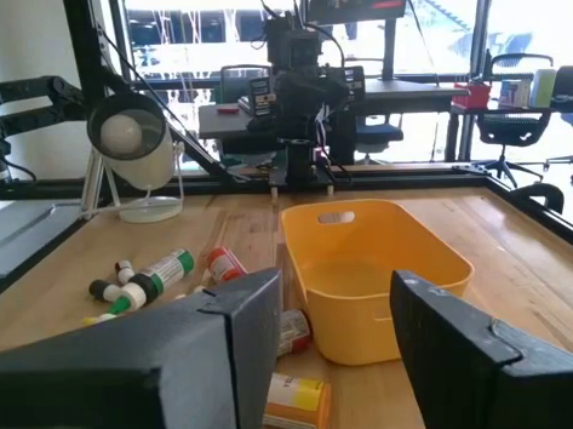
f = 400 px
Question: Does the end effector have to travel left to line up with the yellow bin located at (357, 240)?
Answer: No

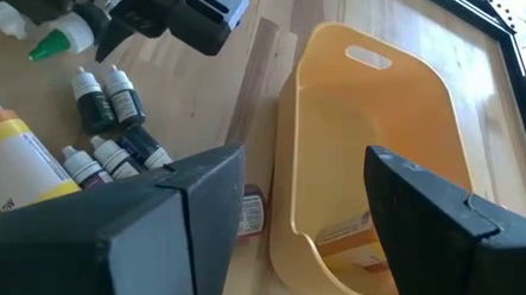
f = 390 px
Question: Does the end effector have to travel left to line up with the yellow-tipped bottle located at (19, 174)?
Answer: Yes

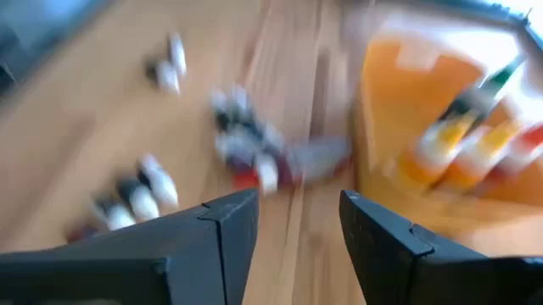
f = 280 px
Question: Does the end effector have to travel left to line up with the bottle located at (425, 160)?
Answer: No

